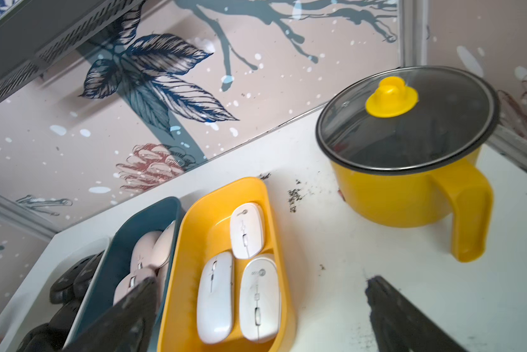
**Question:** Tell the distance of the fingers tips to the blue bin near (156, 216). In inches, please. Just the number.
**Answer:** 16.9

